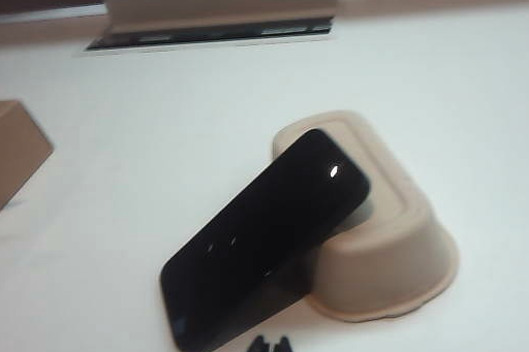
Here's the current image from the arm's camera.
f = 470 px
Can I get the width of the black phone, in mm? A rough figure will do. Approx. 83 millimetres
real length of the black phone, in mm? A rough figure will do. Approx. 161 millimetres
